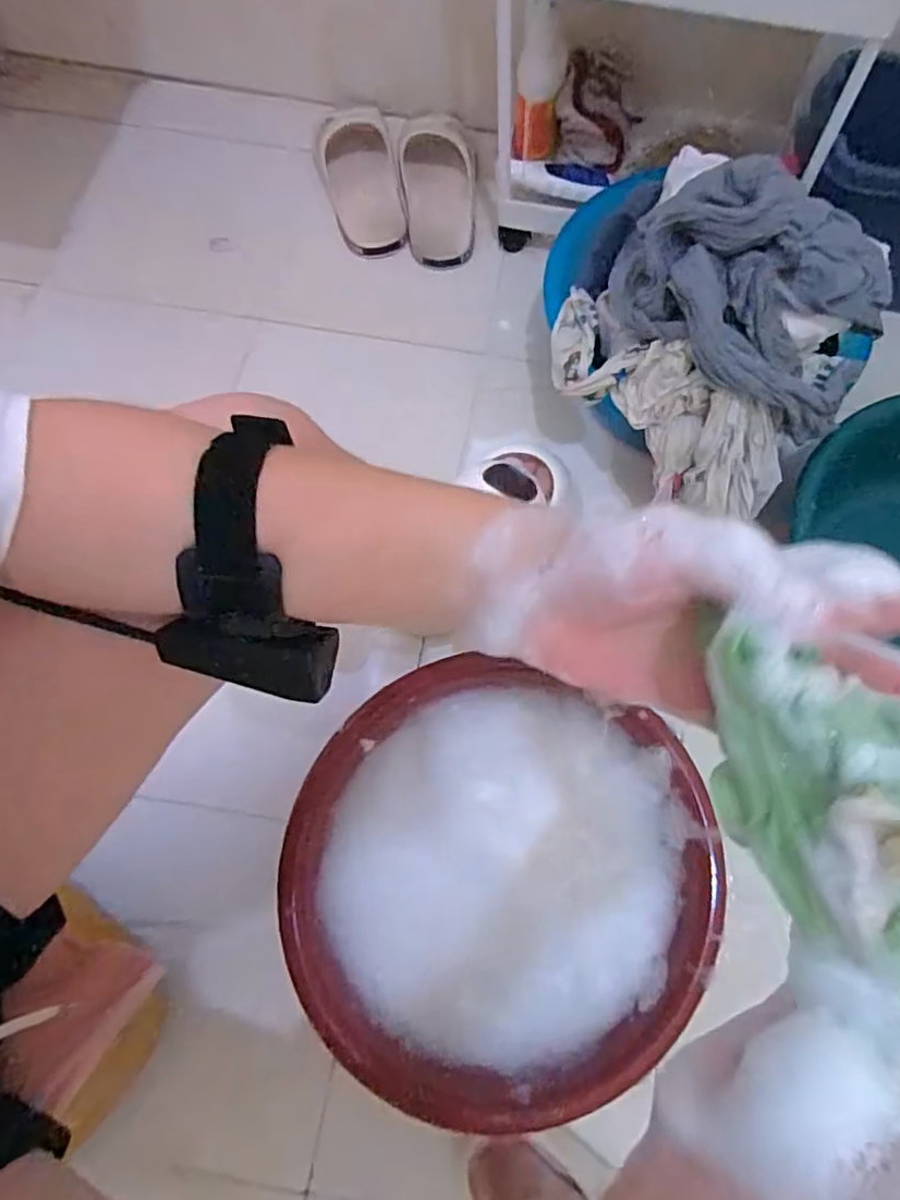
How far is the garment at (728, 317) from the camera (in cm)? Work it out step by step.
Edges: (638, 218), (882, 332)
Real size ~ 25.6 cm
Apparent size = sqrt((882 - 638)**2 + (332 - 218)**2) = 269 px
Focal length ~ 650 px
Depth = focal length * real size / apparent size = 650 * 25.6 / 269 = 61.9 cm
